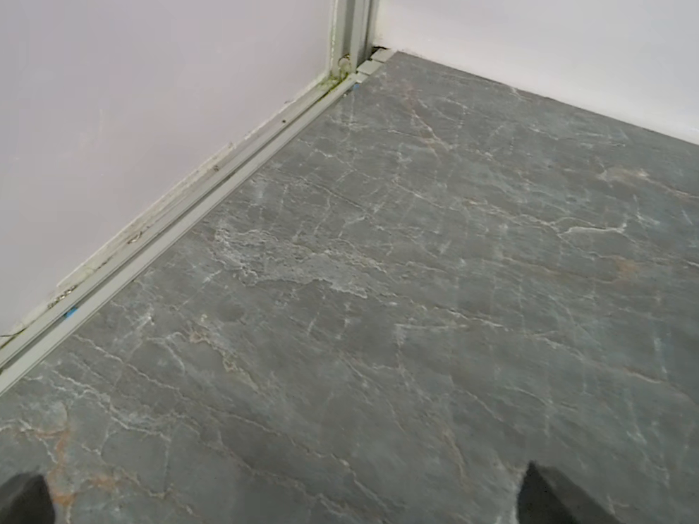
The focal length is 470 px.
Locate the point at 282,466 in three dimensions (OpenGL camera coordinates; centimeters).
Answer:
(-2.9, -8.0, -20.2)

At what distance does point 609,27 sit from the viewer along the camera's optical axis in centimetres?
39.8

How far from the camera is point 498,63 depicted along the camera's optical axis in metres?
0.449

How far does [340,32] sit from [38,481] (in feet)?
1.520

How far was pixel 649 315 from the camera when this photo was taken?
278mm

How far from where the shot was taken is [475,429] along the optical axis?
0.737 ft

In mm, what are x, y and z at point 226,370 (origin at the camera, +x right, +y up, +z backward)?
(-60, -49, -226)

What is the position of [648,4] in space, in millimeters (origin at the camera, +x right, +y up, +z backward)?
(216, 179, -380)

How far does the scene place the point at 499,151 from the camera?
364mm

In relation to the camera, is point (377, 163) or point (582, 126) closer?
point (377, 163)

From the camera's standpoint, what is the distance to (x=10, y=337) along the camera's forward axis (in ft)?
0.883

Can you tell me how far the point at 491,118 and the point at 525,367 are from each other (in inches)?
8.35

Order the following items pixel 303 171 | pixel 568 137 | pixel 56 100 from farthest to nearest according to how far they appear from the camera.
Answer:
1. pixel 568 137
2. pixel 303 171
3. pixel 56 100

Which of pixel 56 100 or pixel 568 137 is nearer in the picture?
pixel 56 100

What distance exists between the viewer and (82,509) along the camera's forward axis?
18.0cm

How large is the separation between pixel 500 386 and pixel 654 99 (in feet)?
0.977

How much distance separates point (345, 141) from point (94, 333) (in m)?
0.216

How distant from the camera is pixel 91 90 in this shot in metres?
0.253

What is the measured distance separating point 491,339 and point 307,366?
94 mm

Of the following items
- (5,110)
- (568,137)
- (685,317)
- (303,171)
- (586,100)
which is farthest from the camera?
(586,100)

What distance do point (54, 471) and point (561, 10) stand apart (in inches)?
17.87

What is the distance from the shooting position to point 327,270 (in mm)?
273

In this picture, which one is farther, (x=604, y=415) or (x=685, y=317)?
(x=685, y=317)
